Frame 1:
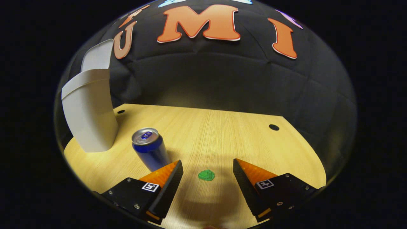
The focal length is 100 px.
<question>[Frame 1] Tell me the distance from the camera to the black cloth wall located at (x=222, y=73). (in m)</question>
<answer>0.381</answer>
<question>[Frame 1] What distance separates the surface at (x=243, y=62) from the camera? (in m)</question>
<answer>0.336</answer>
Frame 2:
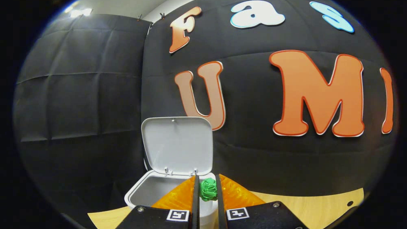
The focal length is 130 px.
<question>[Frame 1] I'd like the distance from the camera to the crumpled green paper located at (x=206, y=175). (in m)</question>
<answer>0.186</answer>
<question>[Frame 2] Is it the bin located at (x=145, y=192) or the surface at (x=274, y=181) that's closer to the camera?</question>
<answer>bin located at (x=145, y=192)</answer>
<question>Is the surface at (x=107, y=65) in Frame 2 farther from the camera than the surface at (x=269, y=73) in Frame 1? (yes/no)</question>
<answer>Yes.</answer>
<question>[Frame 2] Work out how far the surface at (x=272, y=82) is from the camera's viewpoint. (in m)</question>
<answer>0.372</answer>
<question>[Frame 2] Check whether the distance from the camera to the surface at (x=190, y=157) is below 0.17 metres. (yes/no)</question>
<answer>No.</answer>
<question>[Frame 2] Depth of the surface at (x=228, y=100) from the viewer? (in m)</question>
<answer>0.481</answer>
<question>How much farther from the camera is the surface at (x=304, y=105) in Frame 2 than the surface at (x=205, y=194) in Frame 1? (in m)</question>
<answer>0.167</answer>
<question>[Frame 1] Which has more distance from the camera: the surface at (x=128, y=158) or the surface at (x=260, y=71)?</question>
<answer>surface at (x=260, y=71)</answer>
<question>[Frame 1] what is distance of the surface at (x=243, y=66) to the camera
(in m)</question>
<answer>0.346</answer>
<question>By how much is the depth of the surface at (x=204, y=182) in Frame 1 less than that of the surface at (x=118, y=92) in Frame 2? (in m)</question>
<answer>0.477</answer>
